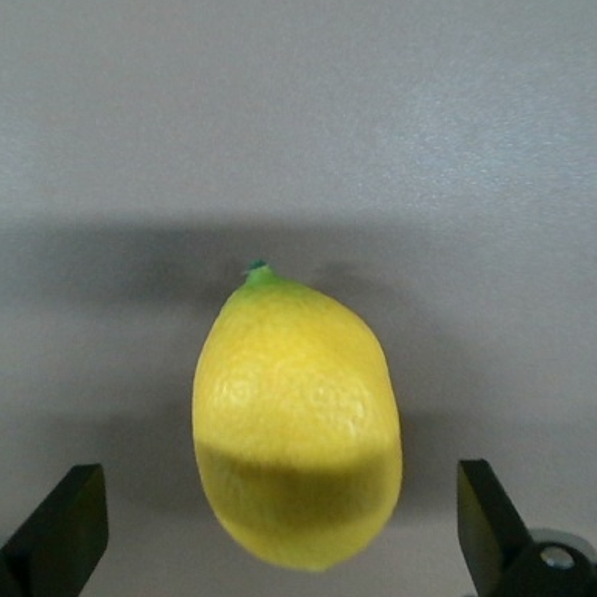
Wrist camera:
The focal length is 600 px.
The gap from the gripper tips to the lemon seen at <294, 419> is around 2 cm.
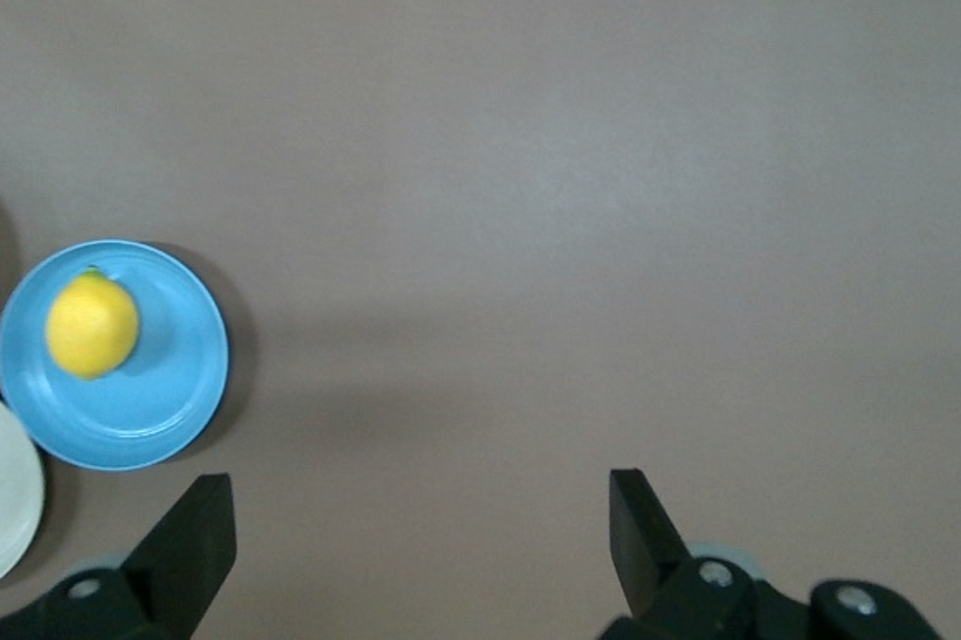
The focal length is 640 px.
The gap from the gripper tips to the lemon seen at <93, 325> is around 45 cm.
